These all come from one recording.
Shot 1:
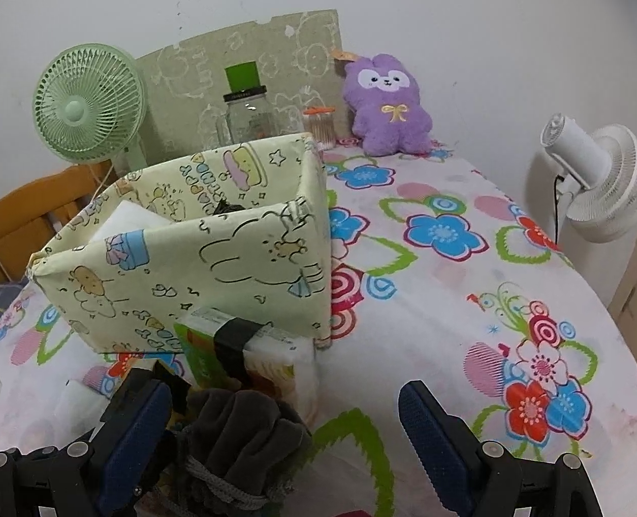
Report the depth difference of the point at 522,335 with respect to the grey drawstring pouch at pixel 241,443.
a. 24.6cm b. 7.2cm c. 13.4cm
b.
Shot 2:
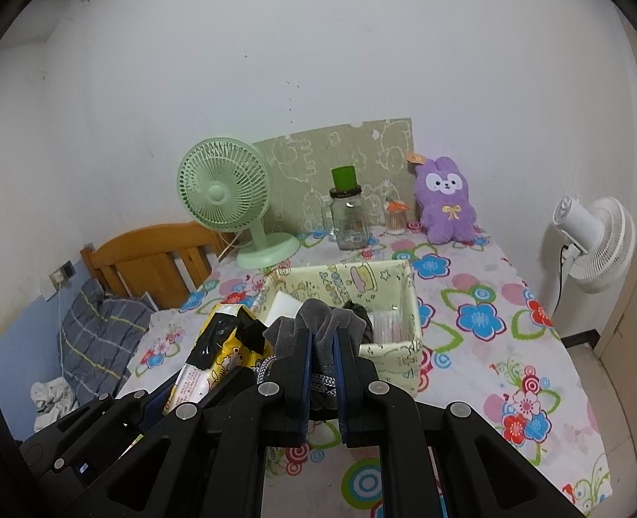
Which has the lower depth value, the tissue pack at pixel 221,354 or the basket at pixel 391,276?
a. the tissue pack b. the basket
a.
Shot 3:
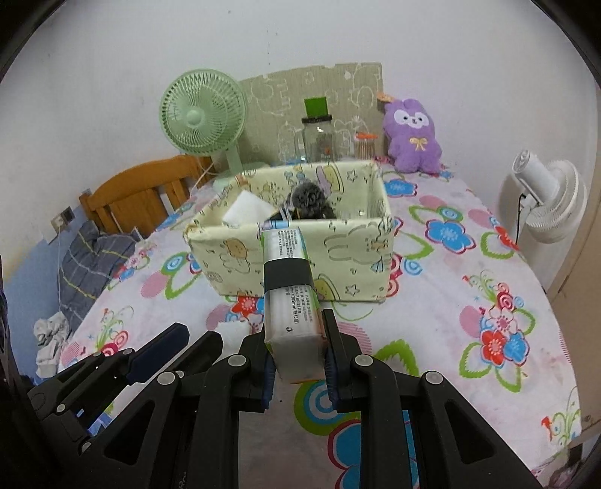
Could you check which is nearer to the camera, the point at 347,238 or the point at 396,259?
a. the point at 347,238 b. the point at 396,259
a.
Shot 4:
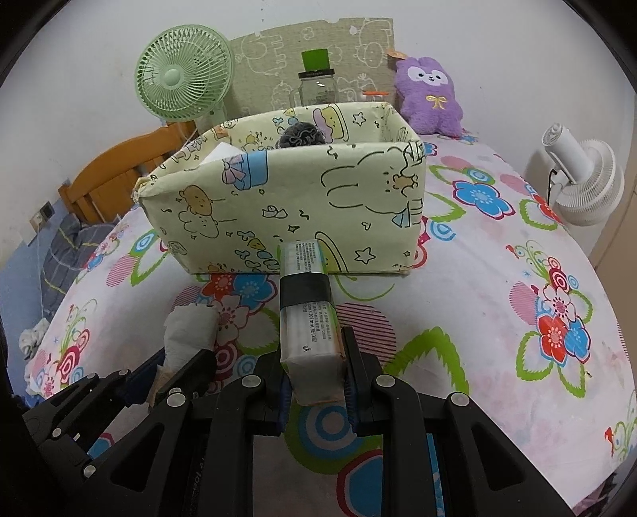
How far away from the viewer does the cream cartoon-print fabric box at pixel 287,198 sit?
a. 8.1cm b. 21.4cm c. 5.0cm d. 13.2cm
d.
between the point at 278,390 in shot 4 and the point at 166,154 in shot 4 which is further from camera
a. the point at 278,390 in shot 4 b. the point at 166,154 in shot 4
b.
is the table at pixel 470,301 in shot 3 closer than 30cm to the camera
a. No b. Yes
b.
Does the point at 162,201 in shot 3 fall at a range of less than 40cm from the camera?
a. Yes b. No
b.
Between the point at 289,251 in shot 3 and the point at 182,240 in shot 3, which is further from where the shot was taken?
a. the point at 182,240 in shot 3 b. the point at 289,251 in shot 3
a.
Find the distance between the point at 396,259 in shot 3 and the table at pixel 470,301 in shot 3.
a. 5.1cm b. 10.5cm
b.
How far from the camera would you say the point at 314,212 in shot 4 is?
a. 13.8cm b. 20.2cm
a.
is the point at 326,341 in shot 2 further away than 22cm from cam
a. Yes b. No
b.
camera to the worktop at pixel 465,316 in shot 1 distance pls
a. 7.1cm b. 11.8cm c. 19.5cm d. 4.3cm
c.
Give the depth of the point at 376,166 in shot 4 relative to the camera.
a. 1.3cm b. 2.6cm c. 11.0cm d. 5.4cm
c.
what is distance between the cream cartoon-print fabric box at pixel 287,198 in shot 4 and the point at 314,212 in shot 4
1.7cm
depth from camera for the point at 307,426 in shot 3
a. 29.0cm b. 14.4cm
b.
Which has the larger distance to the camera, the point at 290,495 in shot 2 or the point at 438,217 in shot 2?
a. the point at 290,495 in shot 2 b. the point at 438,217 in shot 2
b.
